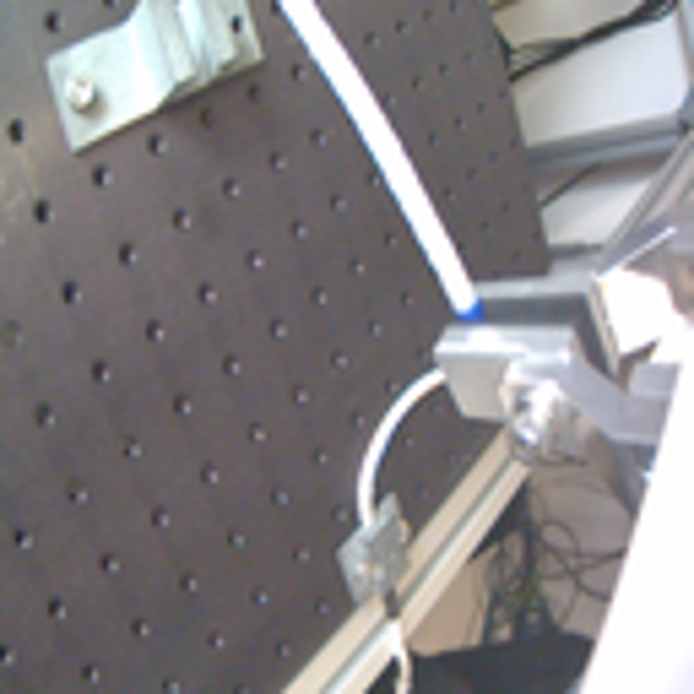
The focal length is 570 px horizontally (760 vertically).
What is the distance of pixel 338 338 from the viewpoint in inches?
10.59

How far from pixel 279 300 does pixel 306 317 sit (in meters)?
0.015

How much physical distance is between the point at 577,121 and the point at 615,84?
0.095 metres

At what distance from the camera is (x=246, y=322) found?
0.240 metres

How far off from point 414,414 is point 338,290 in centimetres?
7.0

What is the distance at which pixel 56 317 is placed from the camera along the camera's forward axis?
0.192 m

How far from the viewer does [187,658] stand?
0.735 feet

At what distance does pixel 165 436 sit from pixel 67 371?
0.044 meters

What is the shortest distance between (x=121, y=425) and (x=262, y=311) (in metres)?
0.071

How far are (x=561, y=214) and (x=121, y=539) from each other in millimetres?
1128

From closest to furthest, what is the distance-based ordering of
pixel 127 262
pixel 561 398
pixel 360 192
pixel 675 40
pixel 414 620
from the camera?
pixel 561 398 → pixel 127 262 → pixel 360 192 → pixel 414 620 → pixel 675 40

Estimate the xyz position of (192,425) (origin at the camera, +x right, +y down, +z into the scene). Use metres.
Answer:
(-0.061, 0.024, 0.226)

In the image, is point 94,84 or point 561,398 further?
point 94,84

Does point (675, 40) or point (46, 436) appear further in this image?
point (675, 40)

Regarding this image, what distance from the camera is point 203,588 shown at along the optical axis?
0.750ft

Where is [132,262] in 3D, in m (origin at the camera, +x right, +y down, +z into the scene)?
(-0.081, -0.024, 0.209)

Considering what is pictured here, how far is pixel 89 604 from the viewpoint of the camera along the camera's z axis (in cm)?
19.9

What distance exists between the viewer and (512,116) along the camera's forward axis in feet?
1.152

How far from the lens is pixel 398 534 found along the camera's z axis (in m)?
0.280

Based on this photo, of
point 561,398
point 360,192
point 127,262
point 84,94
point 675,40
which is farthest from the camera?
point 675,40

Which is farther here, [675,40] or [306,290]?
[675,40]

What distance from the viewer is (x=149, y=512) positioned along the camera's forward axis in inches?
8.46

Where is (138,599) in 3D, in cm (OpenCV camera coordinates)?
(-8.2, 7.7, 21.1)
